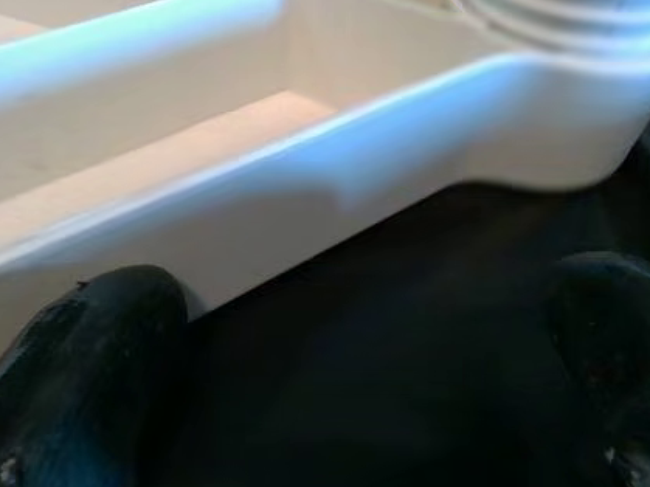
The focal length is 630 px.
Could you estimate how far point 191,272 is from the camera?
0.098 metres

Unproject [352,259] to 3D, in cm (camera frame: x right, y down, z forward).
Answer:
(0.6, 0.3, 12.8)

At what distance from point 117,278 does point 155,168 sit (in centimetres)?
6.4

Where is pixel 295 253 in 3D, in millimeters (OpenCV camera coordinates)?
(-5, 2, 112)

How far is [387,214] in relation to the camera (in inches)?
4.84

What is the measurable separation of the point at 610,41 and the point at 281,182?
6.8cm

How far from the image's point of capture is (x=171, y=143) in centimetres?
14.7

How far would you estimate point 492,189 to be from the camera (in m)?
0.147

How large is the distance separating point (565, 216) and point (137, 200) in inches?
3.81

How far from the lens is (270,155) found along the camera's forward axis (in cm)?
9.1

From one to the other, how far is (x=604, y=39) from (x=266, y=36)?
0.242 ft

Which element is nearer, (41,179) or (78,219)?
(78,219)

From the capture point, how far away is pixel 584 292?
90mm

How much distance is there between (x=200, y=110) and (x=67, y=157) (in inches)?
1.30

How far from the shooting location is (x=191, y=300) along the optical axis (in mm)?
102

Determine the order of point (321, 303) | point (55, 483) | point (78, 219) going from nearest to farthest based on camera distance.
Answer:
point (55, 483) < point (78, 219) < point (321, 303)

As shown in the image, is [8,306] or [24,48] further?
[24,48]

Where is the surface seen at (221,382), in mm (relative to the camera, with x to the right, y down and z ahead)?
(-17, 23, 105)

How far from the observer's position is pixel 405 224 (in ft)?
0.449

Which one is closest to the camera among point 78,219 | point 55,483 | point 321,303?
point 55,483

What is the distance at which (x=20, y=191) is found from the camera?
13.2 cm

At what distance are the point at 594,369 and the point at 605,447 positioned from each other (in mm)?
10
